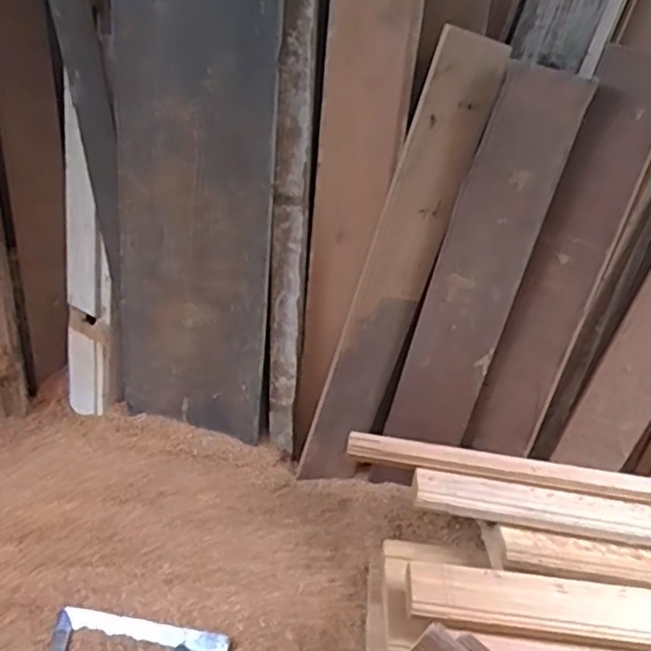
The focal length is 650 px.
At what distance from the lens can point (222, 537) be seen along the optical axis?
44.98 inches

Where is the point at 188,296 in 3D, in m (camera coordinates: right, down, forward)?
(-0.243, -0.050, 1.149)

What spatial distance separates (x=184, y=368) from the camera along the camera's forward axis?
1.22 meters

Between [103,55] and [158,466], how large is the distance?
724mm

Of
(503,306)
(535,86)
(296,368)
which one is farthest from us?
(296,368)

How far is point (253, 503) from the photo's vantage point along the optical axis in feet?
3.90

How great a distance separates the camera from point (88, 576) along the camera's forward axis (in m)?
1.10

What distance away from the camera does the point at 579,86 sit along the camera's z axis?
87.6cm

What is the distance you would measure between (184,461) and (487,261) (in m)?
0.67

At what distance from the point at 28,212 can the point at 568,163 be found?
971 mm

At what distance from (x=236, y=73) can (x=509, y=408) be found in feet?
2.27

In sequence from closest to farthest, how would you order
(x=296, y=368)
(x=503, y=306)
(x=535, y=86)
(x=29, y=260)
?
(x=535, y=86) < (x=503, y=306) < (x=296, y=368) < (x=29, y=260)

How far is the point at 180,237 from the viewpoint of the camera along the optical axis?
1093 mm

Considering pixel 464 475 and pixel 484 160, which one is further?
pixel 464 475

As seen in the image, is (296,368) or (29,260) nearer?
(296,368)

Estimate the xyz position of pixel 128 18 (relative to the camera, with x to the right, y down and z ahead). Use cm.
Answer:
(-28.7, -44.6, 94.4)

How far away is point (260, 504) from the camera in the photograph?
1187mm

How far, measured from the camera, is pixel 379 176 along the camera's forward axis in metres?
1.01

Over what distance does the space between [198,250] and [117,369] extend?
337 millimetres

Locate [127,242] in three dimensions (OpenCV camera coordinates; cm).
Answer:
(-34.4, -14.4, 112.9)

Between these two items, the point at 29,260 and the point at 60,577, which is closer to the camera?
the point at 60,577

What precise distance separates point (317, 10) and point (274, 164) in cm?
22.7

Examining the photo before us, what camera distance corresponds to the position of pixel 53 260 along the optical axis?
51.25 inches
